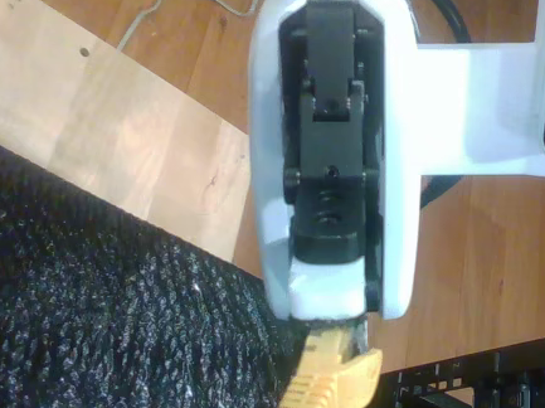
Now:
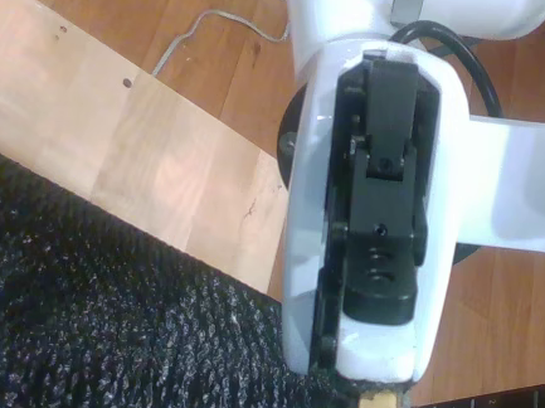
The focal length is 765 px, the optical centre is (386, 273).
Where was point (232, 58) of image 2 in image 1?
[198, 32]
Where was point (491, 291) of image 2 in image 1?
[463, 265]
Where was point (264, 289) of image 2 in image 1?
[229, 257]
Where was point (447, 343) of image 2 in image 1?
[420, 317]
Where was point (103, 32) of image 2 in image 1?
[65, 6]
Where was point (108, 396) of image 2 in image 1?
[68, 362]
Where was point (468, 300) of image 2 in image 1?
[441, 274]
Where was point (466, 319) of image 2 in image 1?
[439, 293]
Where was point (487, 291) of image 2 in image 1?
[460, 265]
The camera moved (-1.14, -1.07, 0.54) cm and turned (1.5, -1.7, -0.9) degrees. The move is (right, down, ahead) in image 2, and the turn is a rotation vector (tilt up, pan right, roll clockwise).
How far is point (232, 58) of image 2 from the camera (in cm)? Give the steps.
Match in image 1: (198, 32)
Lens distortion: small
With the camera's turn undone = (198, 32) rotated by (-1.5, 1.7, 0.9) degrees = (227, 53)
Parallax in x = 227 − 232 = -5 px, too small to triangulate
Estimated depth ≈ 174.1 cm
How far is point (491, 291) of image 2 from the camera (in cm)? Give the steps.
Match in image 1: (463, 265)
Lens distortion: small
With the camera's turn undone = (463, 265) rotated by (-1.5, 1.7, 0.9) degrees = (486, 286)
Parallax in x = 486 − 491 = -5 px, too small to triangulate
Estimated depth ≈ 211.6 cm
